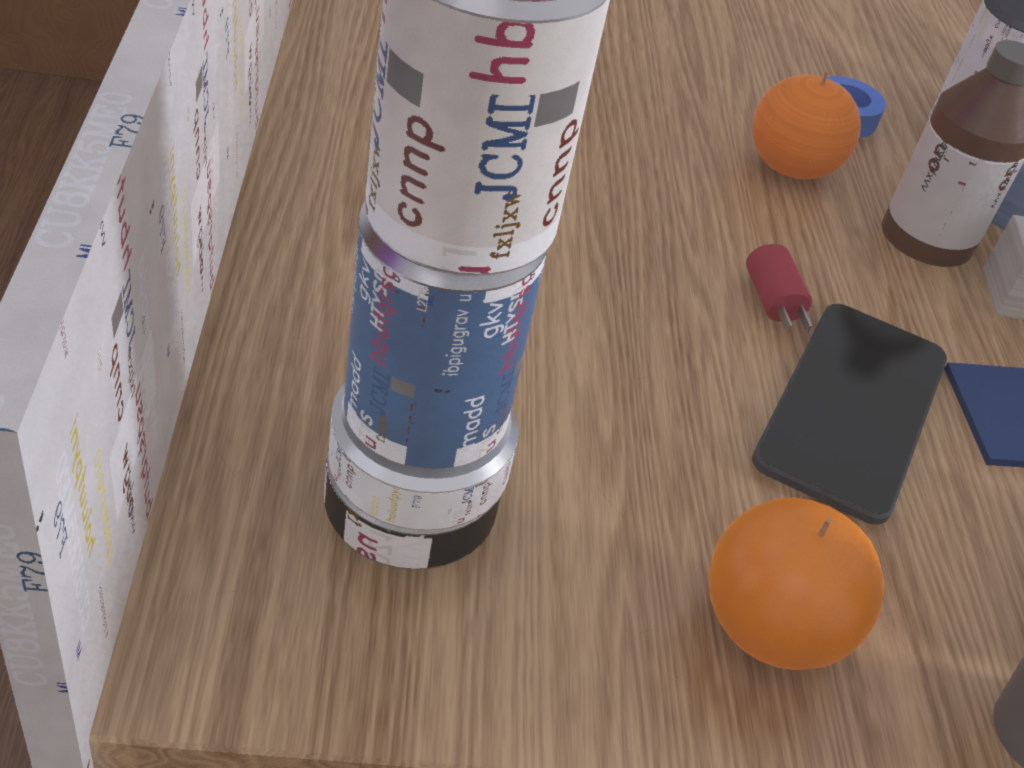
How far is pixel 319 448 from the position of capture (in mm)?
612

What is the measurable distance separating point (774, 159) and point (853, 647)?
0.404m

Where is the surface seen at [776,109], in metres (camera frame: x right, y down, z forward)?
(0.179, -0.186, 0.817)

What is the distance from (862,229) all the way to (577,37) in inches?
19.38

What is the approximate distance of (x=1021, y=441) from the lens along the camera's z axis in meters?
0.689

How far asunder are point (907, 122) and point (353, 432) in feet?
1.971

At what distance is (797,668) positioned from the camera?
53.6 centimetres

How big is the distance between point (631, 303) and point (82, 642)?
0.390m

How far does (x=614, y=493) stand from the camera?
0.621 metres

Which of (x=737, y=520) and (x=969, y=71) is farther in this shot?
(x=969, y=71)

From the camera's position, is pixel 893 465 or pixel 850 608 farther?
pixel 893 465

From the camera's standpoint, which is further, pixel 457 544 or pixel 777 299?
pixel 777 299

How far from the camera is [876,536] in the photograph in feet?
2.062

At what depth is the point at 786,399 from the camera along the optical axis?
679 mm

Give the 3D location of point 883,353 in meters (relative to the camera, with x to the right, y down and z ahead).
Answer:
(0.222, -0.018, 0.721)

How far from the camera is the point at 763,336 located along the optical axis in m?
0.728

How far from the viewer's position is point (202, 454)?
1.959 feet

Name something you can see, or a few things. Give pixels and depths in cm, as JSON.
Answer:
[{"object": "charger", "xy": [779, 285], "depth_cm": 72.7}, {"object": "phone", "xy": [852, 413], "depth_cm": 68.0}]
